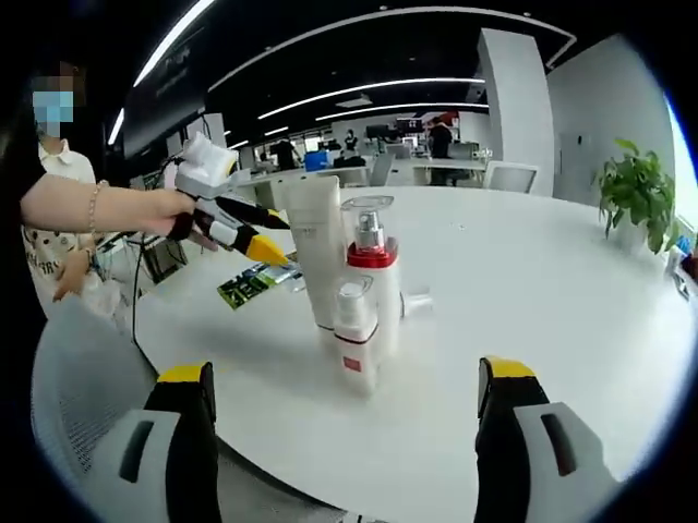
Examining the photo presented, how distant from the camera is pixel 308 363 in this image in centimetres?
24.2

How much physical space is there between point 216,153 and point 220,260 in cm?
40.0

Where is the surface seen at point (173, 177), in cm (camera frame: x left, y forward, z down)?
(69.4, 69.6, -34.6)

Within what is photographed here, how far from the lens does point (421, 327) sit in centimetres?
26.8

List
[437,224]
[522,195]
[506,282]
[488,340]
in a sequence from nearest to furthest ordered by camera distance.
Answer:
[488,340], [506,282], [437,224], [522,195]

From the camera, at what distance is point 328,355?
249 mm

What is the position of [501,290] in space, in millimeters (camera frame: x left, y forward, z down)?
(-241, 297, 43)

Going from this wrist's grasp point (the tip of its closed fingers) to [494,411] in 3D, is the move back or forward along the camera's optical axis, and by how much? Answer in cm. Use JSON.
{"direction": "back", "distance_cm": 7.3}

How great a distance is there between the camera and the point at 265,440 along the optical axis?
6.12 inches

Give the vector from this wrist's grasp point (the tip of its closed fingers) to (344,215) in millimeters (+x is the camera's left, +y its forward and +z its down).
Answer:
(12, 52, -93)

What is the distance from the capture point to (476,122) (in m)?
4.375

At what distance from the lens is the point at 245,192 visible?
11.191 ft

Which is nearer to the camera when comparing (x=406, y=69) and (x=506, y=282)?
(x=506, y=282)

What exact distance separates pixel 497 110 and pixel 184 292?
3105 mm

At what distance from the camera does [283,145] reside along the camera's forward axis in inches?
165.39

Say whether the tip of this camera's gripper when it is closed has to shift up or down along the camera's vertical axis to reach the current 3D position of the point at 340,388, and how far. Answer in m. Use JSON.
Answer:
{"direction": "down", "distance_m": 0.072}

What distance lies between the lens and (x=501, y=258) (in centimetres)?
37.7

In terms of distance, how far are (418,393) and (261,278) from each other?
1.156ft

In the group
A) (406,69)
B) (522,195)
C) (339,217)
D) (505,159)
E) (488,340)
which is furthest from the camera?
(406,69)

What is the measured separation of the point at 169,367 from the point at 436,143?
173.39 inches

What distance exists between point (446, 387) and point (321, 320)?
0.150 meters

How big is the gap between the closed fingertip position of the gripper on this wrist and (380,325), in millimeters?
77

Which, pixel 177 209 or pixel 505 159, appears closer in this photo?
pixel 177 209

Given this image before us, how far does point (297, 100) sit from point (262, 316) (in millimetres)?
5524

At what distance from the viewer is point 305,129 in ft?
16.390

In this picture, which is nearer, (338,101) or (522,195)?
(522,195)

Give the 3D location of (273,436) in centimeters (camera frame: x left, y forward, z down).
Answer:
(6.7, 16.0, 16.1)
